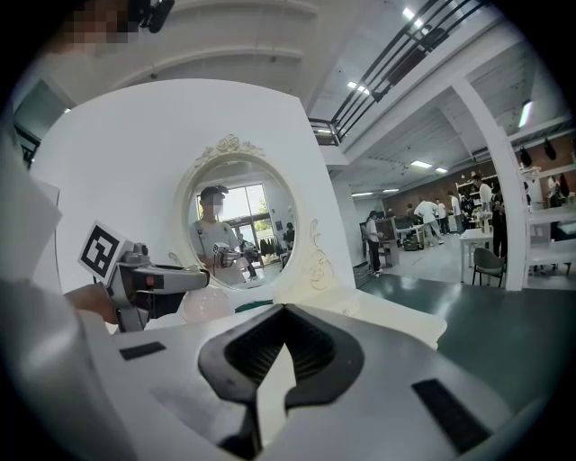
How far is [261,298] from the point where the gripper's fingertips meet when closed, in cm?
37.6

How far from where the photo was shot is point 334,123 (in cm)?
255.0

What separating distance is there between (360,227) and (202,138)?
13.646ft

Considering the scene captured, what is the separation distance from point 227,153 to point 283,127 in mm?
329

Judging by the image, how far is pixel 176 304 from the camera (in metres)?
0.161

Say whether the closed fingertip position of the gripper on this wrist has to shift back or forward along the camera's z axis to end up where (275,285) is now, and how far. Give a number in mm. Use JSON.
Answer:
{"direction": "forward", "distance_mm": 404}

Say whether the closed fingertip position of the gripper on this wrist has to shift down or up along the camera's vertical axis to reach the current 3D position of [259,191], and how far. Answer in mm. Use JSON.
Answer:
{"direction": "up", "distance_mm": 233}

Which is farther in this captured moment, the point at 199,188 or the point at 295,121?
the point at 295,121

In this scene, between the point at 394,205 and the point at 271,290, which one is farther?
the point at 394,205

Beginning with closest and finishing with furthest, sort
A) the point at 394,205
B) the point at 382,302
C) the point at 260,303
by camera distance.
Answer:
the point at 260,303, the point at 382,302, the point at 394,205

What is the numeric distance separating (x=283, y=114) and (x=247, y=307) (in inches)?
36.80

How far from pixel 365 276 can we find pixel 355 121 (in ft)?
10.334

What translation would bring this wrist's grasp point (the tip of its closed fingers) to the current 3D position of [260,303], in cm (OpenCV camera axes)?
(-8.3, 17.7, 30.9)

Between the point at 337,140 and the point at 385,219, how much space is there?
2.299 metres

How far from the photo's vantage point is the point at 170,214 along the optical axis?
1.380ft

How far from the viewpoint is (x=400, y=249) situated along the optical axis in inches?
149.26

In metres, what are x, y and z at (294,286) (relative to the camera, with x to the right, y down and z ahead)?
(0.027, 0.213, 0.528)

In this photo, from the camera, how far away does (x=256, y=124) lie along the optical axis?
1.794ft

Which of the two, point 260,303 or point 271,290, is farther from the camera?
point 271,290

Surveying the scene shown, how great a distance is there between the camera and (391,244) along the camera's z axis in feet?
9.823

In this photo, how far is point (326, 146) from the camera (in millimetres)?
2313

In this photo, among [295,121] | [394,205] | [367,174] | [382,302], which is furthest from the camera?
[394,205]

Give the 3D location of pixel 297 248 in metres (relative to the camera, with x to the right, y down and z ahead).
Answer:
(0.038, 0.057, 0.541)

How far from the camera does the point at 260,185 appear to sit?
1.820ft

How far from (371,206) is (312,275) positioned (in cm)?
456.7

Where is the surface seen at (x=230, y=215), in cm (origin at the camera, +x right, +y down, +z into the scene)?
(-22.9, -7.4, 51.9)

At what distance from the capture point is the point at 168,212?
1.374ft
